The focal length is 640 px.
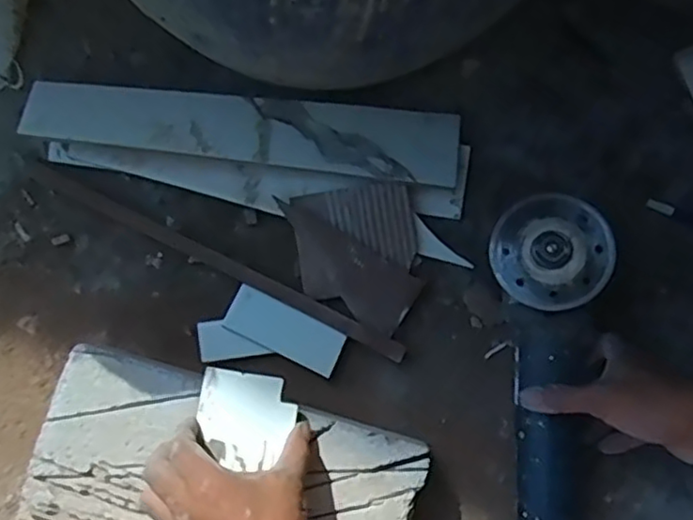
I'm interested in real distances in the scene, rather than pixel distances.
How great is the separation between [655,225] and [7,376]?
62.2cm

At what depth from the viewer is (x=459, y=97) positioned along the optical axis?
609 mm

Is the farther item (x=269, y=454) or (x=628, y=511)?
(x=628, y=511)

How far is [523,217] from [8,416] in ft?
1.63

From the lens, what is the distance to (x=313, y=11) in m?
0.41

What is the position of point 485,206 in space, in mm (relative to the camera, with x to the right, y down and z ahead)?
(131, -51, 603)

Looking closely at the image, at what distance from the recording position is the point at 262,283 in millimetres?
590

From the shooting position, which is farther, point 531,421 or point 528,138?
point 528,138

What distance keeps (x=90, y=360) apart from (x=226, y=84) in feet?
0.92

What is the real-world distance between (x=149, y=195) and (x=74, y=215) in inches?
2.96

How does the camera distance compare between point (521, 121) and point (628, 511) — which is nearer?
point (628, 511)

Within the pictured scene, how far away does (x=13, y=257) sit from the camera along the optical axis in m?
0.62

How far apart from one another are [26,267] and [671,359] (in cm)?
60.0

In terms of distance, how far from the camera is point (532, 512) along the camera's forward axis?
499mm

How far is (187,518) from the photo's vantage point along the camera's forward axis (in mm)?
424

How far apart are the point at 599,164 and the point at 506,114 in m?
0.10

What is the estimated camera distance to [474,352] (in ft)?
1.91

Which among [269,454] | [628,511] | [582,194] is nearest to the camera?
[269,454]

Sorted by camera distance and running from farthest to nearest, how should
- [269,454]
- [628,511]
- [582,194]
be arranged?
[582,194], [628,511], [269,454]

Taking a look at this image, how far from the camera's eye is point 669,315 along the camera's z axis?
1.892 feet

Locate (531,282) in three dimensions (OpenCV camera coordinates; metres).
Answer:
(0.149, 0.018, 0.513)

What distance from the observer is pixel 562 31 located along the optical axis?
61.4 centimetres

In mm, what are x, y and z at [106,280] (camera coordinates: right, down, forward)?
(-229, 19, 610)
